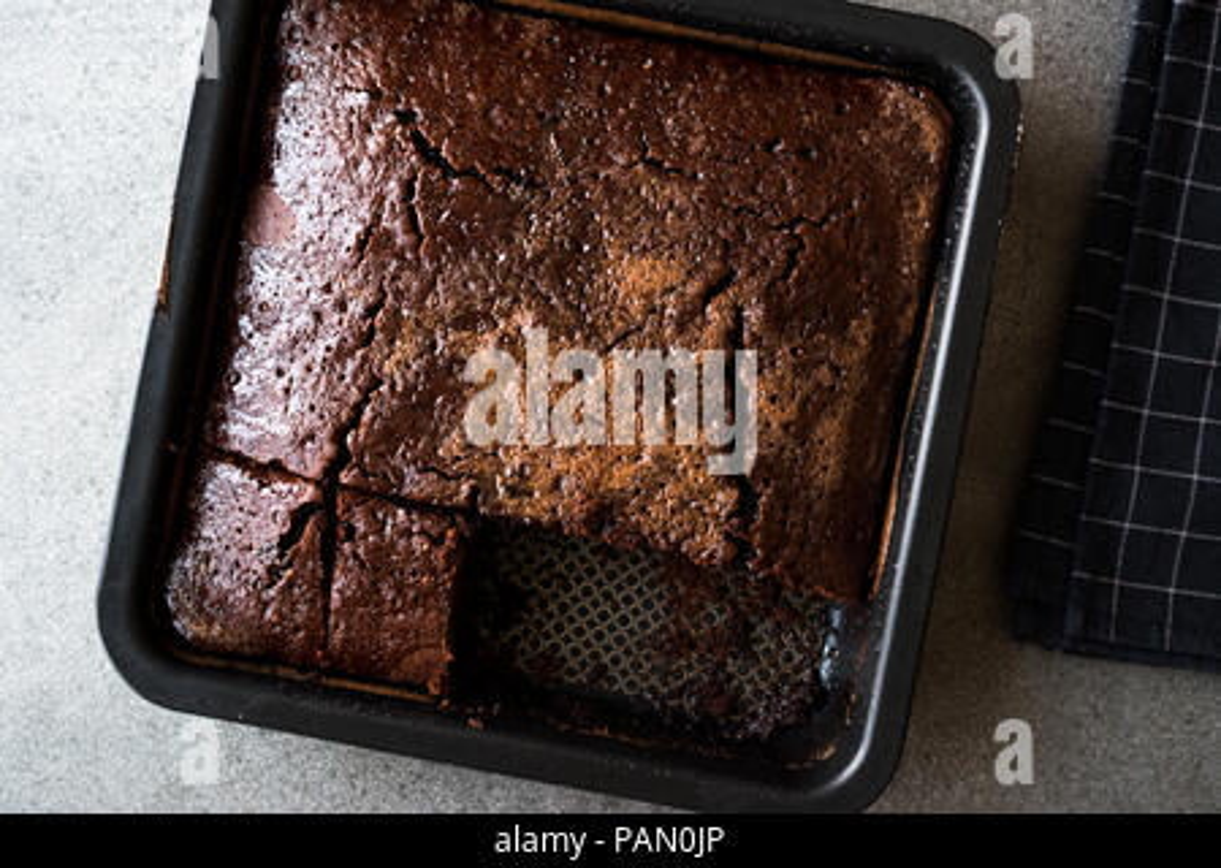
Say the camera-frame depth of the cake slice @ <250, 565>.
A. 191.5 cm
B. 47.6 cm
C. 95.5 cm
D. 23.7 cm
B
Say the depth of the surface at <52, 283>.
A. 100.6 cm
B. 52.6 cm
B
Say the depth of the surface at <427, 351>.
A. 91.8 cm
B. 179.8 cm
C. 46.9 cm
C
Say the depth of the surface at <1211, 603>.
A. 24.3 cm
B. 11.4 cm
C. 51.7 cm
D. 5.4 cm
C
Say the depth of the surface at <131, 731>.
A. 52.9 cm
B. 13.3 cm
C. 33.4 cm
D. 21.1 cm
A
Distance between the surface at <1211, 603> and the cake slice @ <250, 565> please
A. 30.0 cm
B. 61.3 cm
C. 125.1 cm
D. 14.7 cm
A
